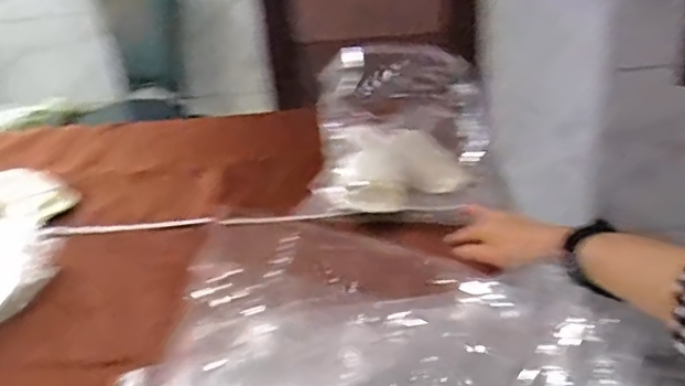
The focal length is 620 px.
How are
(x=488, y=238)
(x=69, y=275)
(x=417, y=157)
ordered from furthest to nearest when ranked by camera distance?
(x=417, y=157)
(x=69, y=275)
(x=488, y=238)

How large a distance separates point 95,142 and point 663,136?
4.231 feet

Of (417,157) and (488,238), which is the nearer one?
(488,238)

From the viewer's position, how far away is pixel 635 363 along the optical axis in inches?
18.68

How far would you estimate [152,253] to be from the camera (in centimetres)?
83.1

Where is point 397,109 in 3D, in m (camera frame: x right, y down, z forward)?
(0.088, -0.133, 1.001)

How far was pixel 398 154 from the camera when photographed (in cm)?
95.0

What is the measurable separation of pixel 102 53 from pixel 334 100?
6.613 ft

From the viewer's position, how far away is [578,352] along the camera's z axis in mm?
489

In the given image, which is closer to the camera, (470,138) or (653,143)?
(470,138)

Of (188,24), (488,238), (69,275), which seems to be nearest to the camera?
(488,238)

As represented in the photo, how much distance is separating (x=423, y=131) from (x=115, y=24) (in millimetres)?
1993

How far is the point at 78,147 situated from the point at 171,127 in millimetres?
200

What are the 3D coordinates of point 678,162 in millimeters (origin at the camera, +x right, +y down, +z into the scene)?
(848, -76, 1572)

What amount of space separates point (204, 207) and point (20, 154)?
20.02 inches

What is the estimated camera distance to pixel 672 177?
161.7 cm

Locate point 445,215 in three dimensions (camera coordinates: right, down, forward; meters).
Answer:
(0.139, 0.030, 0.841)

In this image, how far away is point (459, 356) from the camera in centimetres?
50.4

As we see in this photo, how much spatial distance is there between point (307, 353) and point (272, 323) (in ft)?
0.14

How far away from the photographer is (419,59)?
1017mm

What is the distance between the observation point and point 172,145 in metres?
1.16

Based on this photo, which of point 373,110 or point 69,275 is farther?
point 373,110

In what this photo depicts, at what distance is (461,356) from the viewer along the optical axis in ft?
1.65
